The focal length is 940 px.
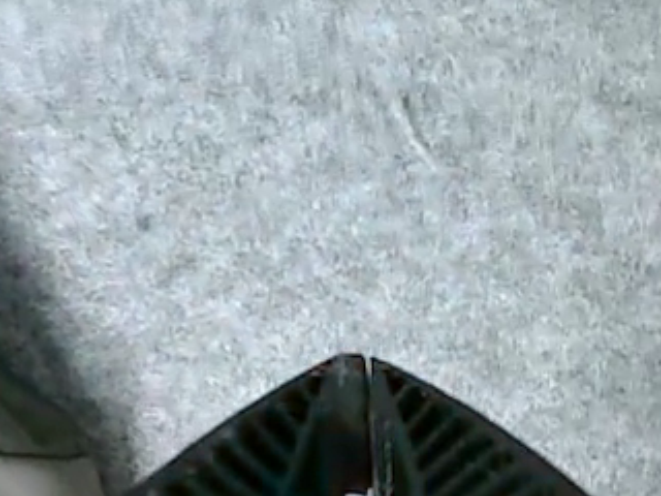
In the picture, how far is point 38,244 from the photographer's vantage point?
0.25 metres

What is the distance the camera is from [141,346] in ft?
0.84

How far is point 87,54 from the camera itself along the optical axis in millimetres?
240

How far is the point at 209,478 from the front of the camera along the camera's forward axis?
0.349 feet

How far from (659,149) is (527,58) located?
39 millimetres

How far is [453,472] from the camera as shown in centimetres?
10.7

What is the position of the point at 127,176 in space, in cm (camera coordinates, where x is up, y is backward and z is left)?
(1.8, -24.6, 5.2)

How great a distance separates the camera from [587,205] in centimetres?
23.1

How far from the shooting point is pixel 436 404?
120 mm

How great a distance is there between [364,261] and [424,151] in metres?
0.03

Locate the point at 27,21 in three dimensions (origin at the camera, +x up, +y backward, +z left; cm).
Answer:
(5.6, -24.0, 7.5)

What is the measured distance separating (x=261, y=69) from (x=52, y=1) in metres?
0.05

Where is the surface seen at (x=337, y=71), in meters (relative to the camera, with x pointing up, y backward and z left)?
(0.044, -0.232, -0.002)

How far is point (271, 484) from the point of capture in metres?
0.11

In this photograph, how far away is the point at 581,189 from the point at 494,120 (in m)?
0.03

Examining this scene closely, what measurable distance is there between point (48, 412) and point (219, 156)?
0.245 ft

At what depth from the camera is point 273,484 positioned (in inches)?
4.19

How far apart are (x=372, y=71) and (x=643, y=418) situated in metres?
0.11
